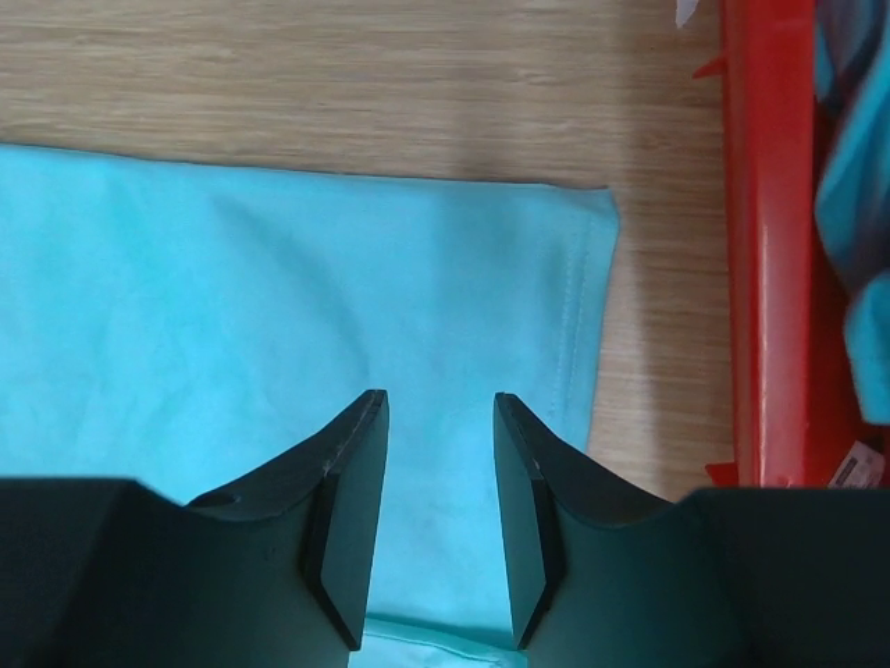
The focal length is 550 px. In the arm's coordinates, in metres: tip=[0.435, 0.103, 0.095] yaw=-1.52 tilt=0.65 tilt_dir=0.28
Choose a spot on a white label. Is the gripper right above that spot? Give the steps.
White label: at (860, 472)
Spot straight below the gripper: (473, 332)
Error right in the image ≈ 0.151 m
Error up in the image ≈ -0.046 m
Image right, in the arm's axes = (cos(yaw), sin(yaw)) = (cos(-1.52), sin(-1.52)) = (0.051, -0.999)
Image up, in the arm's axes = (-sin(yaw), cos(yaw)) = (0.999, 0.051)
Move = error right × image right + error up × image up = 0.151 × (0.051, -0.999) + (-0.046) × (0.999, 0.051) = (-0.038, -0.153) m
Goal = tip + move = (0.435, 0.103) + (-0.038, -0.153) = (0.397, -0.050) m
Distance to move = √((-0.038)² + (-0.153)²) = 0.158 m
Lined up (within 0.02 m)? 0.158 ≥ 0.02, so no
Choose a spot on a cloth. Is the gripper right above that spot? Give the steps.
Cloth: at (196, 313)
Spot straight below the gripper: (473, 332)
Error right in the image ≈ -0.124 m
Error up in the image ≈ 0.003 m
Image right, in the arm's axes = (cos(yaw), sin(yaw)) = (cos(-1.52), sin(-1.52)) = (0.051, -0.999)
Image up, in the arm's axes = (-sin(yaw), cos(yaw)) = (0.999, 0.051)
Move = error right × image right + error up × image up = -0.124 × (0.051, -0.999) + 0.003 × (0.999, 0.051) = (-0.003, 0.124) m
Goal = tip + move = (0.435, 0.103) + (-0.003, 0.124) = (0.432, 0.227) m
Distance to move = √((-0.003)² + 0.124²) = 0.124 m
Lined up (within 0.02 m)? 0.124 ≥ 0.02, so no
